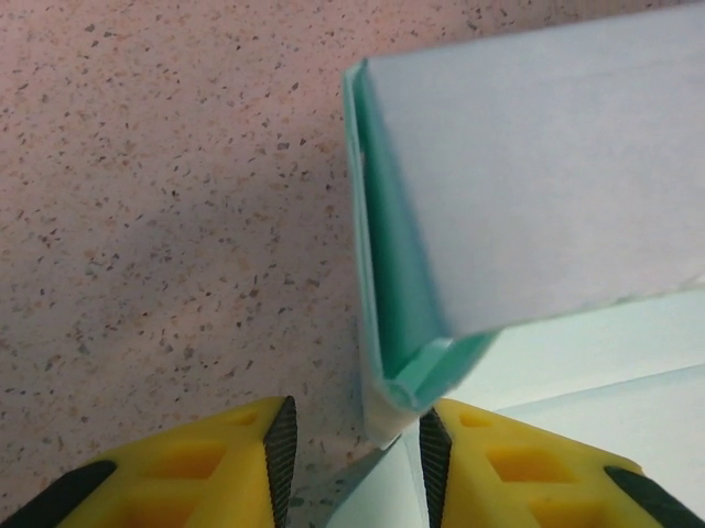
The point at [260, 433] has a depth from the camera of 72 millimetres.
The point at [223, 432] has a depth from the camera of 72 millimetres.
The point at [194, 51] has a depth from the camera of 181 millimetres.
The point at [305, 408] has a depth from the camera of 137 millimetres.
